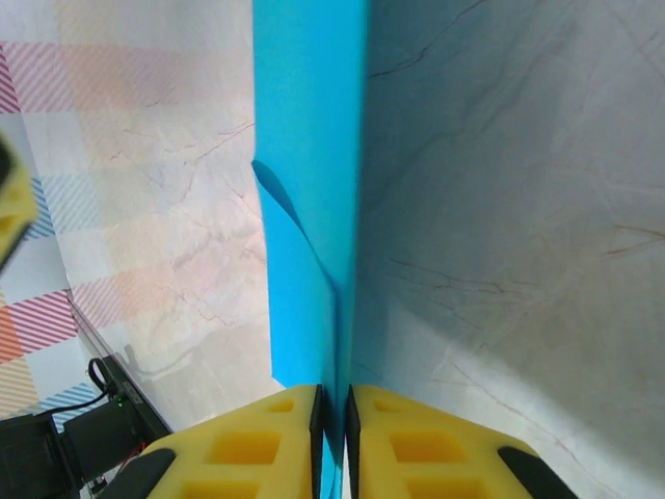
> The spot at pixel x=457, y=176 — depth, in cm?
Somewhere near 9.2 cm.
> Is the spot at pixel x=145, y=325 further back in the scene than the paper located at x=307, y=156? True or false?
true
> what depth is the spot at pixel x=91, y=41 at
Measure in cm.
About 24.6 cm from the camera.
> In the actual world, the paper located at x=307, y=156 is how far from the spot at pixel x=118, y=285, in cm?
~30.3 cm
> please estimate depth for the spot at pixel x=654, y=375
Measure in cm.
Depth: 7.3 cm.
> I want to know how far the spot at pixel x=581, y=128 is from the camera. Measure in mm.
72 mm from the camera.
